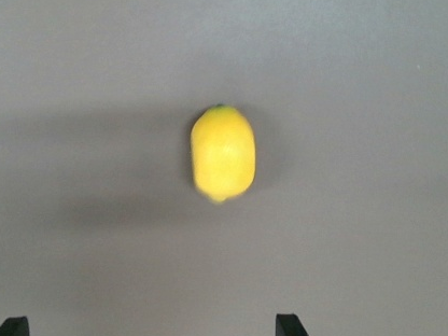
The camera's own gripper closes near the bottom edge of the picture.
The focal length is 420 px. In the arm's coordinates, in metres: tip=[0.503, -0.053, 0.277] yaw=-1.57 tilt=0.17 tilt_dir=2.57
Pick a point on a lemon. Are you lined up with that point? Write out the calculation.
Lemon: at (222, 137)
Where the gripper would land: (189, 168)
Offset right in the picture ≈ 0.030 m
Offset up in the picture ≈ 0.033 m
Picture right, in the arm's axes = (cos(yaw), sin(yaw)) = (cos(-1.57), sin(-1.57)) = (0.001, -1.000)
Picture up, in the arm's axes = (-sin(yaw), cos(yaw)) = (1.000, 0.001)
Move = offset right × picture right + offset up × picture up = 0.030 × (0.001, -1.000) + 0.033 × (1.000, 0.001) = (0.033, -0.030) m
Goal = tip + move = (0.503, -0.053) + (0.033, -0.030) = (0.536, -0.083) m
Distance to move = √(0.033² + (-0.030)²) = 0.045 m
Lined up (within 0.02 m)? 0.045 ≥ 0.02, so no
